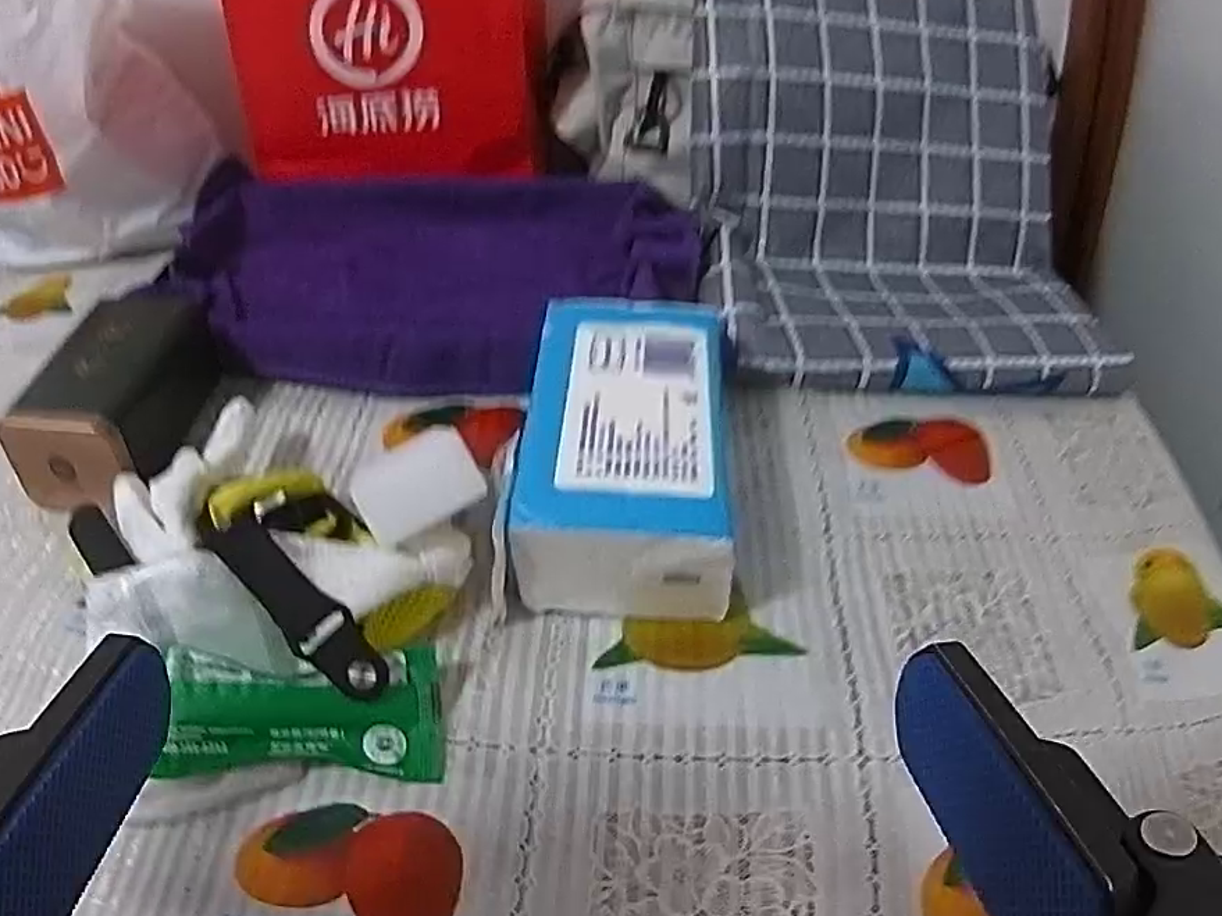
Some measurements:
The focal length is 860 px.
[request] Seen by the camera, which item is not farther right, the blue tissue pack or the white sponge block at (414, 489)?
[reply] the white sponge block
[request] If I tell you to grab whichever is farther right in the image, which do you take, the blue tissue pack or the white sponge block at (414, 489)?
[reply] the blue tissue pack
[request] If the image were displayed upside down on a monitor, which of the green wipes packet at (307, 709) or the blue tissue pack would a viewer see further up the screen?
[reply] the green wipes packet
